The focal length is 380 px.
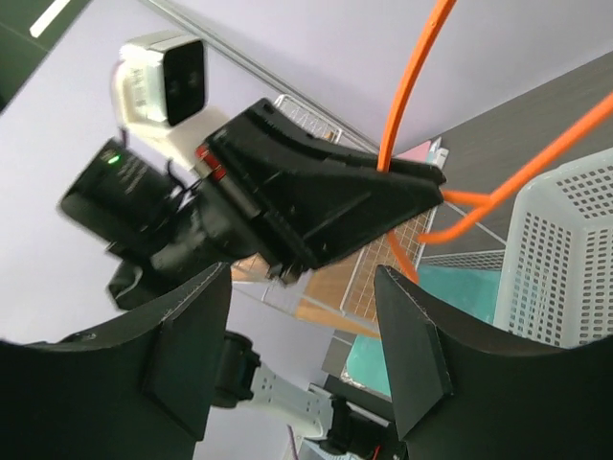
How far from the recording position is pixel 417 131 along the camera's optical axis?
3.560ft

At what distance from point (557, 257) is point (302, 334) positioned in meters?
0.665

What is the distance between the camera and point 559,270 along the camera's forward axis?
1.737 feet

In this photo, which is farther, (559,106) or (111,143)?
(559,106)

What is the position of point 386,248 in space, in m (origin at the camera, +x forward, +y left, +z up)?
(0.498, -0.104, -0.025)

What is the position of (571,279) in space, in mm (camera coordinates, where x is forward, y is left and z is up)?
(527, -374, -71)

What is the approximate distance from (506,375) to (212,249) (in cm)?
21.5

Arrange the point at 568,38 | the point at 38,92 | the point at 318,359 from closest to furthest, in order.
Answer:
the point at 568,38 < the point at 38,92 < the point at 318,359

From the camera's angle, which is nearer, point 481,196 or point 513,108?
point 481,196

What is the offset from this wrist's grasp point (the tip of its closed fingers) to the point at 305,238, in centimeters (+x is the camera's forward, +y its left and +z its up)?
(6.7, -0.1, 1.3)

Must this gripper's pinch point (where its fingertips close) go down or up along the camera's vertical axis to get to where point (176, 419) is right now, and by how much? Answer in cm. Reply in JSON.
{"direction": "down", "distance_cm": 2.8}

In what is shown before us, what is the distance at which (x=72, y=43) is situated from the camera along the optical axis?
84.6 centimetres

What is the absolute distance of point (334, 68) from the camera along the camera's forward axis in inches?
38.42

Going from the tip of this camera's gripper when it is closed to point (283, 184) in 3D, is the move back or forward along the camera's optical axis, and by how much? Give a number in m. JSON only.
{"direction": "forward", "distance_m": 0.054}

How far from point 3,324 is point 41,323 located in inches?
2.50

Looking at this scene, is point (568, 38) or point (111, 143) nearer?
point (111, 143)

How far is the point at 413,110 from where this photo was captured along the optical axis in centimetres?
101.3

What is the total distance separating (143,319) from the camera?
8.8 centimetres

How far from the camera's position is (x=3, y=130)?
2.543 ft

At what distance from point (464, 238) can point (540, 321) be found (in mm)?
286

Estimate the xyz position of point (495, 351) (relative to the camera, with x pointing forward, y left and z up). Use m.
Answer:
(0.065, -0.033, -0.021)

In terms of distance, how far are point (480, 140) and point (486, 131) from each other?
0.078ft

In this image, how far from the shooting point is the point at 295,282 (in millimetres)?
221

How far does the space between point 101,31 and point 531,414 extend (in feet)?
3.583

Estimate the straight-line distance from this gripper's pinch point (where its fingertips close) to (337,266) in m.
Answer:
0.493

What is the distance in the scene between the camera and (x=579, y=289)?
51.6cm

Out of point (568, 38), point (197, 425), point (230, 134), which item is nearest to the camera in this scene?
point (197, 425)
